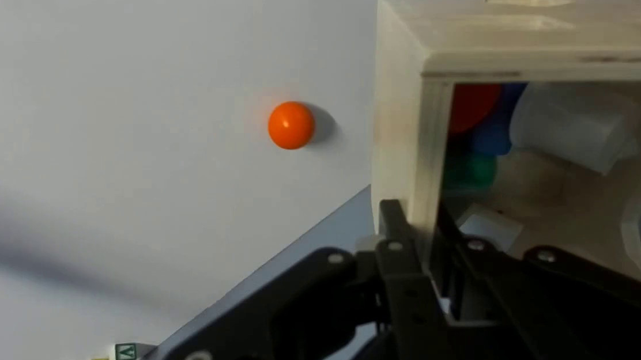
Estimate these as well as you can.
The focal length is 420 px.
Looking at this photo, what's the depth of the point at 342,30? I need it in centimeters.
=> Around 43.4 centimeters.
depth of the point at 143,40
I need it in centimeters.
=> Around 37.5 centimeters.
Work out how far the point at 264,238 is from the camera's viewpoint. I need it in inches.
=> Around 24.5 inches.
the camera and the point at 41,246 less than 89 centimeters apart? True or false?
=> True.
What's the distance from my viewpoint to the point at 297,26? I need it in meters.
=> Around 0.415 meters.
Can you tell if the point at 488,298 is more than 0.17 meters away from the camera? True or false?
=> False.
